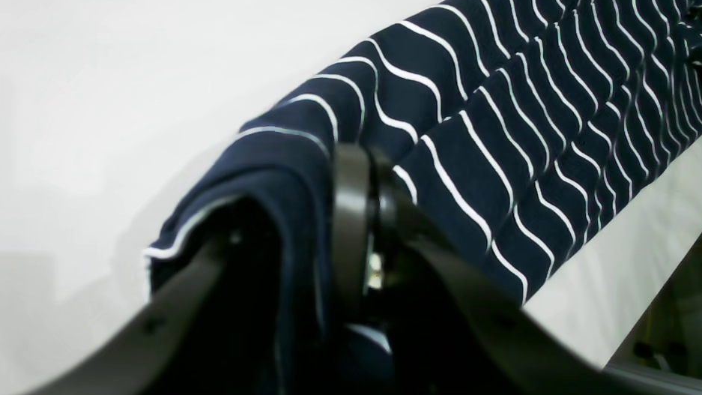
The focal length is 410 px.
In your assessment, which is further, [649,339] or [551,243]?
[649,339]

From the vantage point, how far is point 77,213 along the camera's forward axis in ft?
0.497

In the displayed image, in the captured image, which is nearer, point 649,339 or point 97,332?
point 97,332

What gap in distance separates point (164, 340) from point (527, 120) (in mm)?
252

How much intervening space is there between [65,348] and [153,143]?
0.284 feet

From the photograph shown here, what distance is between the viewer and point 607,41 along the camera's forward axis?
1.050ft

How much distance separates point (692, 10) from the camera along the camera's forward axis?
405 mm

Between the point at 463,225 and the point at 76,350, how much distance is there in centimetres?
18.4

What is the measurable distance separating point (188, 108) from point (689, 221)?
1.487ft

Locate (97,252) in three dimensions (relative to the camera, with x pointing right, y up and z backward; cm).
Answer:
(-10.0, -2.2, -15.5)

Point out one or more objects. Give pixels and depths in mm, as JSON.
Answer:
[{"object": "T-shirt", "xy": [518, 97], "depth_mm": 258}]

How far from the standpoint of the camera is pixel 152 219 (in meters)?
0.164

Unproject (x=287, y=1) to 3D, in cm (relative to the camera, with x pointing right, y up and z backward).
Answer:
(-3.0, 9.3, -19.2)

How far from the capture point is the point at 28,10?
0.144 meters

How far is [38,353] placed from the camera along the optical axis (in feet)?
0.480

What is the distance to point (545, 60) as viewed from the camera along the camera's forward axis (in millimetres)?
278

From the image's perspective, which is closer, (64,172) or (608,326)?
(64,172)

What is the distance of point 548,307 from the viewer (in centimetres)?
28.1
